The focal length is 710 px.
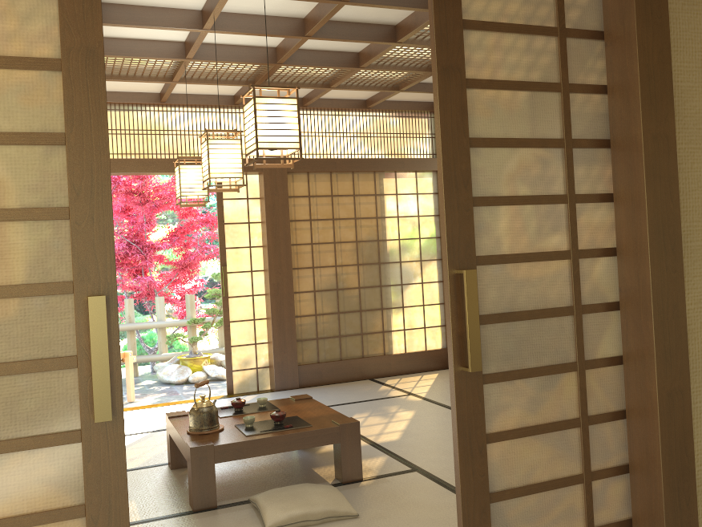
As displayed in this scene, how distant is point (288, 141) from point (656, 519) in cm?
217

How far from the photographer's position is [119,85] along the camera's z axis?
6.45m

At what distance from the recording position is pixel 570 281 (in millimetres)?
2294

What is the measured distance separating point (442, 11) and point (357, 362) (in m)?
5.78

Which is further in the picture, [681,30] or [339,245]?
[339,245]

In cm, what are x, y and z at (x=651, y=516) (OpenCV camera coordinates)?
(95, 79, 225)

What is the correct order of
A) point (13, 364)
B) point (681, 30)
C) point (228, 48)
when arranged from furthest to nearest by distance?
point (228, 48) > point (681, 30) > point (13, 364)

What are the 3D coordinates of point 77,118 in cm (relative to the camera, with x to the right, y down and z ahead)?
(-67, -35, 173)

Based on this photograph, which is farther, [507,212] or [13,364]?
[507,212]

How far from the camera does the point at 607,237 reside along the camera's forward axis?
2.35 m

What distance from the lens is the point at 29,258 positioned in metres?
1.70

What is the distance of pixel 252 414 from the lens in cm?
466

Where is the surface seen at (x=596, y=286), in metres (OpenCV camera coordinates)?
(0.81, 0.08, 2.33)

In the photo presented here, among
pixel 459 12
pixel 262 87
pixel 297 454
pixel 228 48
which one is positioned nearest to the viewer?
pixel 459 12

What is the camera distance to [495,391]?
7.16ft

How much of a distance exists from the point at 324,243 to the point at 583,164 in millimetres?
5307

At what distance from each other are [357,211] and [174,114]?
2.13 m

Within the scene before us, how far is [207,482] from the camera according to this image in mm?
3915

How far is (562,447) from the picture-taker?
227 centimetres

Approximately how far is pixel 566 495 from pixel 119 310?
30.3 ft

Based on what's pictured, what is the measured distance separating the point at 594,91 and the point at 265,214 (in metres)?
5.14

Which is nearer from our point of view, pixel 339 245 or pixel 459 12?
pixel 459 12

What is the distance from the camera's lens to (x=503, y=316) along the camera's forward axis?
219 cm
